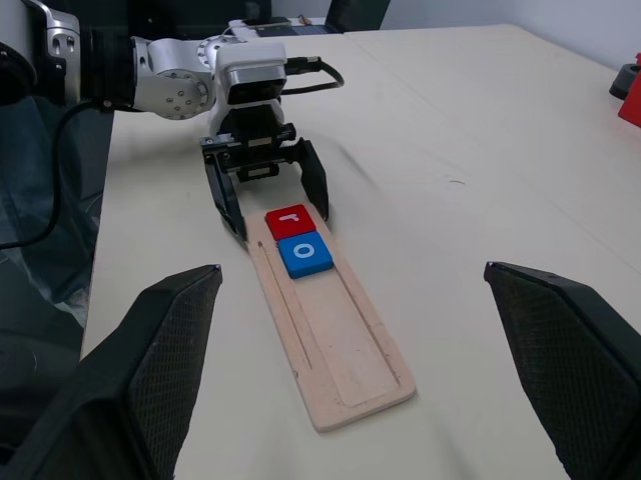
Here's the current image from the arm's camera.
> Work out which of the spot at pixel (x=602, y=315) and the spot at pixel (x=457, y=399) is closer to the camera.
spot at pixel (x=602, y=315)
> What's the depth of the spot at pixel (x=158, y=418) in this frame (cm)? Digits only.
6.5
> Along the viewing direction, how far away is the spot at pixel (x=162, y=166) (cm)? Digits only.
36.3
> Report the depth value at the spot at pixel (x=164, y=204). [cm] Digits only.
32.5
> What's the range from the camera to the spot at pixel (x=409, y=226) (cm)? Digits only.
32.0
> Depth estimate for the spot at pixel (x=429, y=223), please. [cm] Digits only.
32.4
